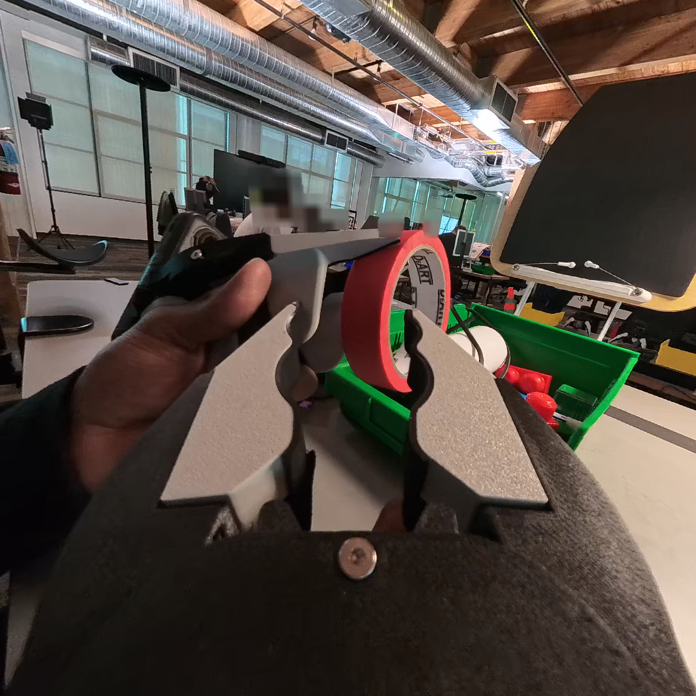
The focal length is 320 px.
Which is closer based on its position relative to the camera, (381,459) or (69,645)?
(69,645)

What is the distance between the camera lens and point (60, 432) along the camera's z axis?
159 mm

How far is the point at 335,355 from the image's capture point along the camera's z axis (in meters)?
0.18

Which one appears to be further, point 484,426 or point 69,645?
point 484,426

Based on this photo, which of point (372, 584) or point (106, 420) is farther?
point (106, 420)

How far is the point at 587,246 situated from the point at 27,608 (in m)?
0.74

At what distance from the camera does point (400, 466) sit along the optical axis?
0.28 m

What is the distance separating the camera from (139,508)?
6.3 cm

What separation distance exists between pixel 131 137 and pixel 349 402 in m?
6.60

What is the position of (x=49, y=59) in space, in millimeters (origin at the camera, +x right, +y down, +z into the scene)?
(-3829, -3731, 4136)

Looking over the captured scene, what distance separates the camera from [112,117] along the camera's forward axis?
4729 millimetres

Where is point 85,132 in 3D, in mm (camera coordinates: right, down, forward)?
(-3740, -3092, 4610)

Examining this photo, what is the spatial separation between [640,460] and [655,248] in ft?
1.10

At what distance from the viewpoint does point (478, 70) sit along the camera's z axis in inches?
161.09

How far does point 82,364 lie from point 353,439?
30.4 cm

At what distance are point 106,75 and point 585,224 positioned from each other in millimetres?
6594

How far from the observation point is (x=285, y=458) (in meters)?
0.07

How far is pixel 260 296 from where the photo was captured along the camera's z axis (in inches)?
6.18

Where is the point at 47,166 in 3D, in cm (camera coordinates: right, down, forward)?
(-412.6, -250.7, 446.8)

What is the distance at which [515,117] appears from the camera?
4.13 metres

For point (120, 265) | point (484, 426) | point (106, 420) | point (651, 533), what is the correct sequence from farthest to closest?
1. point (120, 265)
2. point (651, 533)
3. point (106, 420)
4. point (484, 426)

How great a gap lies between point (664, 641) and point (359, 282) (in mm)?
144

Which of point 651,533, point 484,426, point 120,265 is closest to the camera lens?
point 484,426
